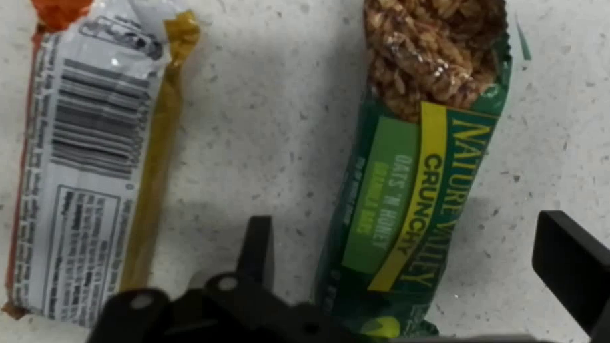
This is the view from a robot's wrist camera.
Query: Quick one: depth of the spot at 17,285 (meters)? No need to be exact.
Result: Estimated at 0.16 m.
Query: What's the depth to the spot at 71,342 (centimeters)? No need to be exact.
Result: Around 20 cm.
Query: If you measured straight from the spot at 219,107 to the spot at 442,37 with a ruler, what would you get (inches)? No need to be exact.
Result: That's roughly 3 in.
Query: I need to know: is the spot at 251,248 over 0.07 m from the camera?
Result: Yes
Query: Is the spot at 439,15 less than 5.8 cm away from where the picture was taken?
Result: No
